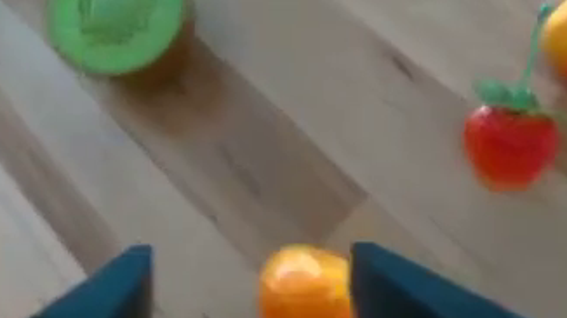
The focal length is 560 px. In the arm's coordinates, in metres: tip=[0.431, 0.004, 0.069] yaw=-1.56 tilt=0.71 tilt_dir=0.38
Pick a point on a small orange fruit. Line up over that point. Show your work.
Small orange fruit: at (306, 308)
Going straight down, the gripper lands at: (300, 284)
Error right in the picture ≈ 0.001 m
Error up in the picture ≈ -0.006 m
Picture right, in the arm's axes = (cos(yaw), sin(yaw)) = (cos(-1.56), sin(-1.56)) = (0.011, -1.000)
Picture up, in the arm's axes = (-sin(yaw), cos(yaw)) = (1.000, 0.011)
Move = error right × picture right + error up × picture up = 0.001 × (0.011, -1.000) + (-0.006) × (1.000, 0.011) = (-0.006, -0.001) m
Target = tip + move = (0.431, 0.004) + (-0.006, -0.001) = (0.425, 0.003) m
Distance to move = √((-0.006)² + (-0.001)²) = 0.006 m
Lined up to begin with (within 0.02 m)? 0.006 < 0.02, so yes
